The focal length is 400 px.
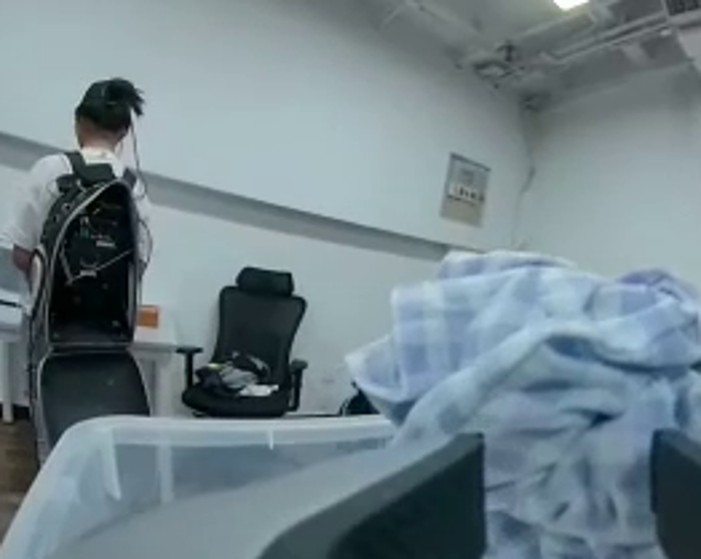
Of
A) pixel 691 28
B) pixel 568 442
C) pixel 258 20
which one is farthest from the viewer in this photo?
pixel 258 20

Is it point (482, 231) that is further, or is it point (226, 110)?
point (482, 231)

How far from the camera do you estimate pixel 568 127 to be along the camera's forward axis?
304.1 centimetres

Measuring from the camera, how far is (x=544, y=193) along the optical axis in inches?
126.48

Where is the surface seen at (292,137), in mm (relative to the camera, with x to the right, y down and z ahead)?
(-408, -895, 2715)

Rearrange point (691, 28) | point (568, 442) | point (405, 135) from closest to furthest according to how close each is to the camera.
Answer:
point (568, 442), point (691, 28), point (405, 135)

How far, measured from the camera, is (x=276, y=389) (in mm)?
2319

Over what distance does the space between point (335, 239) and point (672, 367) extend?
2878 millimetres

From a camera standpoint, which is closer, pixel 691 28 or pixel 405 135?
pixel 691 28

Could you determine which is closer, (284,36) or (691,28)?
(691,28)

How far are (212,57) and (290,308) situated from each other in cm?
158.0

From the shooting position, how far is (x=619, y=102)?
2571 mm

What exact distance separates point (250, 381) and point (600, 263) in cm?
245.7

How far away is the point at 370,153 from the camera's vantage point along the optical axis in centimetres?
291.5

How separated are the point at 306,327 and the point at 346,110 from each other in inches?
58.60

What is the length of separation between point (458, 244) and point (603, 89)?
6.079ft

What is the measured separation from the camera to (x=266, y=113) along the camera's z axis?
263.9cm

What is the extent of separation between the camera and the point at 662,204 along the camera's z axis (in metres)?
2.189

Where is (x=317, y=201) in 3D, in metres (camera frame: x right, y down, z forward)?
(-0.232, -0.505, 2.823)

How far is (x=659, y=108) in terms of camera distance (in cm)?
223.4

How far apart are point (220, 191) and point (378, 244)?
1120 millimetres

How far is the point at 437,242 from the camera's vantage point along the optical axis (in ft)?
10.471

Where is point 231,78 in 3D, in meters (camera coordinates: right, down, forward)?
(-0.808, -1.186, 2.534)
